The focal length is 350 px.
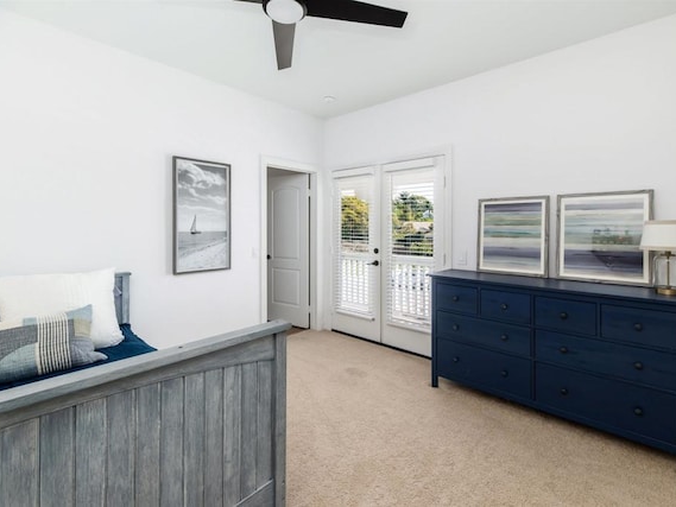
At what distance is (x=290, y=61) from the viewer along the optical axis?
8.00 feet

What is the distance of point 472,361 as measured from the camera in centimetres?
274

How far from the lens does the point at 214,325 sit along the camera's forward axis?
3531 millimetres

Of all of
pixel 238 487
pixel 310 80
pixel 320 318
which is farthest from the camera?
pixel 320 318

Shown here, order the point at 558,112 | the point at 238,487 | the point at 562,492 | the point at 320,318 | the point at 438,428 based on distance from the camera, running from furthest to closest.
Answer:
the point at 320,318, the point at 558,112, the point at 438,428, the point at 562,492, the point at 238,487

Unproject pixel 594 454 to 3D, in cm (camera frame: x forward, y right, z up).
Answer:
(208, 151, -118)

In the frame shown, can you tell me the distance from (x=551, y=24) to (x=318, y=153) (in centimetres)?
270

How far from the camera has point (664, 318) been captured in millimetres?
1962

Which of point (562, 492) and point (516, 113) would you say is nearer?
point (562, 492)

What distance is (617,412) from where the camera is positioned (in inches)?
83.2

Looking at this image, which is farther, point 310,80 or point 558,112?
point 310,80

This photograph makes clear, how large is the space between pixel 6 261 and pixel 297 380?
2262mm

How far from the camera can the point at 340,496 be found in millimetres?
1747

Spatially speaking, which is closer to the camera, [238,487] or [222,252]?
[238,487]

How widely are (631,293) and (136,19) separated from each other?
3.67m

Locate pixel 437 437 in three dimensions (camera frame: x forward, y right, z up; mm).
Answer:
(2244, 635, -1172)

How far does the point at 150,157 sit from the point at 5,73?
0.98 metres

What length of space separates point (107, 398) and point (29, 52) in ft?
8.85

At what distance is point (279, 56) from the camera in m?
2.37

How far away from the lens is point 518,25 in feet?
8.02

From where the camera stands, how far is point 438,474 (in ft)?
6.26

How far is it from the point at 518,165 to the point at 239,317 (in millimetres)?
3031

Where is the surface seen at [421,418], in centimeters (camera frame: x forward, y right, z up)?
(247, 58, -116)
